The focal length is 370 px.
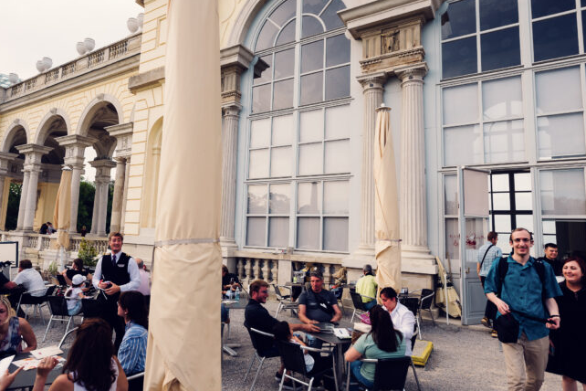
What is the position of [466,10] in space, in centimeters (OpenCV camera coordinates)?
(384, -413, 856)

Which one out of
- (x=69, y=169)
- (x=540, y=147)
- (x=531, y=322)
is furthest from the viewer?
(x=69, y=169)

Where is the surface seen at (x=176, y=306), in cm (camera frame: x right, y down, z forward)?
(-68, 64, 211)

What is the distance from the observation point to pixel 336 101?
31.2 ft

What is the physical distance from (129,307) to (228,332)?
2.84 meters

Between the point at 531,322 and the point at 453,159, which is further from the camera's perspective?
the point at 453,159

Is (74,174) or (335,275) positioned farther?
(74,174)

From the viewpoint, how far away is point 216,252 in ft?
7.47

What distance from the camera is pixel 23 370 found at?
2.95m

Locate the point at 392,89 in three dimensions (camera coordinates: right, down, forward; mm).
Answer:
(2271, -2472, 8856)

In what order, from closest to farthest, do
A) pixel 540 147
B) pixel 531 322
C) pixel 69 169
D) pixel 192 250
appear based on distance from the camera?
pixel 192 250 < pixel 531 322 < pixel 540 147 < pixel 69 169

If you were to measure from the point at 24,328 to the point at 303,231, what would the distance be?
6723mm

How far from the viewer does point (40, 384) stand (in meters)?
2.39

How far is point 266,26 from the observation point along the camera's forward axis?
1098cm

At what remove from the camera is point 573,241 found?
7.19m

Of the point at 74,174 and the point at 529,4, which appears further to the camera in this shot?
the point at 74,174

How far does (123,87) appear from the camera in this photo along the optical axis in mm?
16388

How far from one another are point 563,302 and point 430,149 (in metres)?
5.11

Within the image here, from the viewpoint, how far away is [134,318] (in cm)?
354

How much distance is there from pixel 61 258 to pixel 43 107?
31.4ft

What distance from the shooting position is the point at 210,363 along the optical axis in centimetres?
217

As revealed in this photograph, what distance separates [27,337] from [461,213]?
24.5 ft

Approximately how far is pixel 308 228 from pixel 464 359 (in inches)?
188
